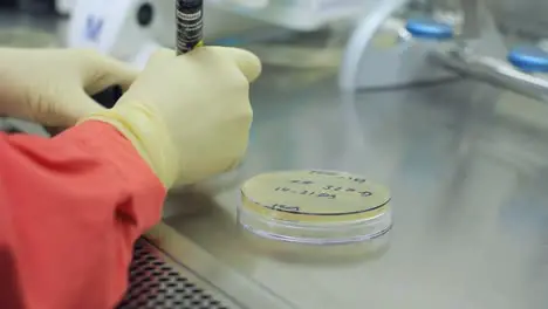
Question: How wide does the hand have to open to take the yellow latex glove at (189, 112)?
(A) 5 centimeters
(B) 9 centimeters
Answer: B

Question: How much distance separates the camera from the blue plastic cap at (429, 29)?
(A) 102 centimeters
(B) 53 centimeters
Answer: A

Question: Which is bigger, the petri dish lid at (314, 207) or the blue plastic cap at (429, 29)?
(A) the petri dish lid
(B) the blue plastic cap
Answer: A

